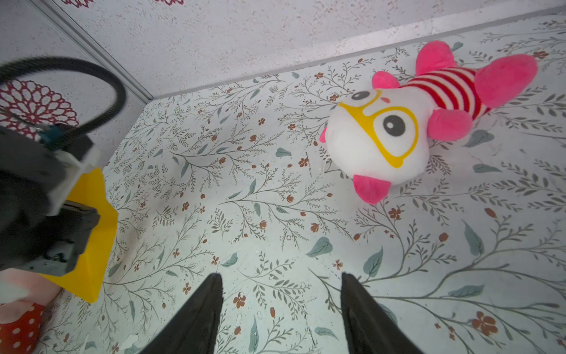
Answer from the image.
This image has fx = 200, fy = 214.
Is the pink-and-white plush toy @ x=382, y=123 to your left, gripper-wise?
no
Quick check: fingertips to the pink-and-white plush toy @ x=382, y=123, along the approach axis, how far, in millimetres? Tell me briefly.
136 millimetres along the approach axis.
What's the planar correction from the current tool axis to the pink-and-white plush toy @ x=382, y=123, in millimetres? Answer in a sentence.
The gripper should go 103 millimetres right and 39 millimetres up.
